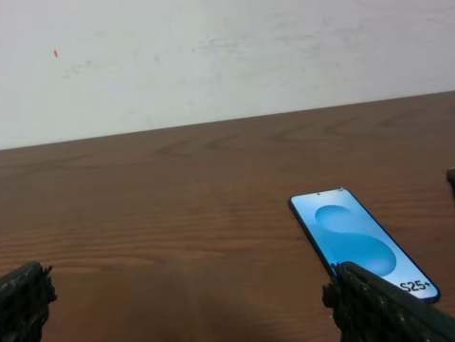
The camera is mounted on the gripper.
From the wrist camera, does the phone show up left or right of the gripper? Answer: Right
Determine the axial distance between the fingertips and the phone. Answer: 17.7 centimeters
